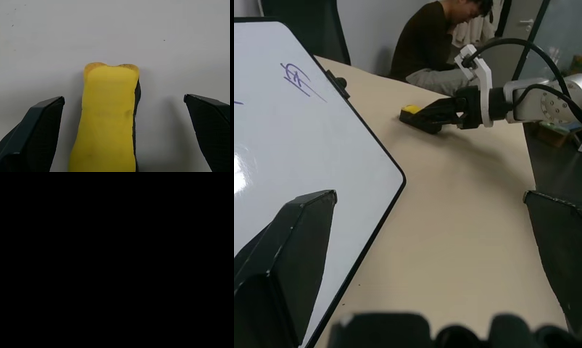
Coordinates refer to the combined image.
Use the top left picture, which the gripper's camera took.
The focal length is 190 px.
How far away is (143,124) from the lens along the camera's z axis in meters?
0.111

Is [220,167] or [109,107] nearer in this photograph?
[220,167]

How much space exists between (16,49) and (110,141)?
0.117m

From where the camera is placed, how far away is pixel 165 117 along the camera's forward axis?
0.113 meters

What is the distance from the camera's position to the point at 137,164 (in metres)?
0.101

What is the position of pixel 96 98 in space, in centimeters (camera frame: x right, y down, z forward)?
(-1.0, 0.7, 10.6)

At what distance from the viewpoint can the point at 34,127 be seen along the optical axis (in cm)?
6.5

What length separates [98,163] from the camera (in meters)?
0.088

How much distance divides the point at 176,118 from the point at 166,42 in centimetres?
6.9

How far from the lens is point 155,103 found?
12.0 centimetres

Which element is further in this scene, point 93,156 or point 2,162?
point 93,156

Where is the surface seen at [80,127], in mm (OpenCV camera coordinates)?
(-19, 22, 99)

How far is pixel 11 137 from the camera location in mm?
61

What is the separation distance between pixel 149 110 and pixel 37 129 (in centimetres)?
7.1

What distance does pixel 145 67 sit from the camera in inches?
5.46

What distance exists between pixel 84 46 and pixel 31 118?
0.314 feet

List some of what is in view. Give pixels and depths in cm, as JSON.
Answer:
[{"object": "eraser", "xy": [105, 131], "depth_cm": 9.6}]
